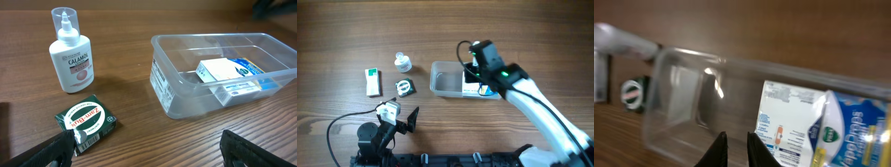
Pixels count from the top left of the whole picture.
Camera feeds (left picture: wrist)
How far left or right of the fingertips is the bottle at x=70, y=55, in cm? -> 11.4 left
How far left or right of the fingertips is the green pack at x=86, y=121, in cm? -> 8.8 left
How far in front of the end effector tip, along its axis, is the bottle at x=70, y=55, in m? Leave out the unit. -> 0.144
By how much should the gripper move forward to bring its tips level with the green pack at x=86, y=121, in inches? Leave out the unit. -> 3.7
